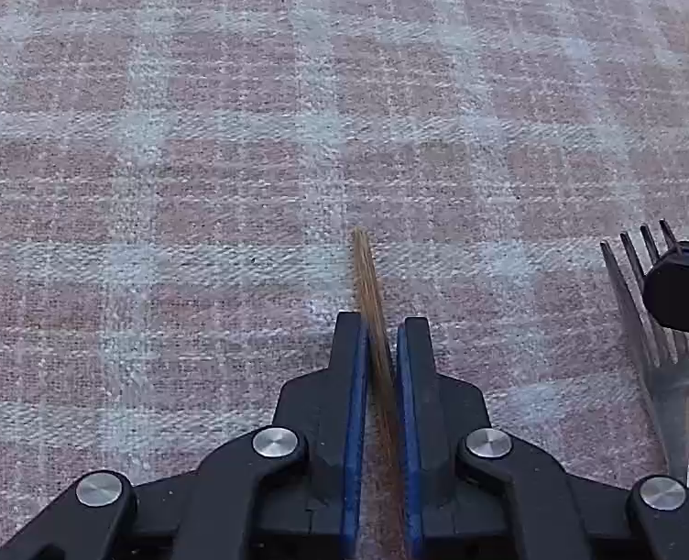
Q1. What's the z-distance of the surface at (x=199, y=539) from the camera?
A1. 0.066 m.

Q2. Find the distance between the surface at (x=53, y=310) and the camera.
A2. 0.122 m.

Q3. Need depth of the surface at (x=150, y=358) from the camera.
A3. 0.123 m.

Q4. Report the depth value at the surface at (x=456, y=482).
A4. 0.079 m.

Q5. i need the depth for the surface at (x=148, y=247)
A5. 0.131 m.

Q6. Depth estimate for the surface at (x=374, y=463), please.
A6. 0.124 m.

